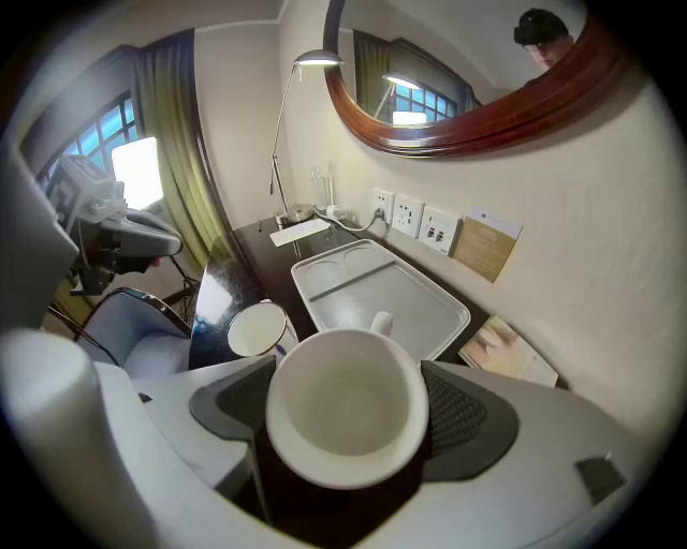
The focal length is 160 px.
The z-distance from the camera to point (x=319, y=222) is 61.9 cm.
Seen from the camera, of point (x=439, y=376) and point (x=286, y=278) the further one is point (x=286, y=278).
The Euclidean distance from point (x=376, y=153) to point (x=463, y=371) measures 51.0 cm.
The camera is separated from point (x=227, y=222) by 106.1 cm.
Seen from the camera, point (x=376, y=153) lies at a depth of 38.4 cm.
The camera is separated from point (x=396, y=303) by 28.3 cm.
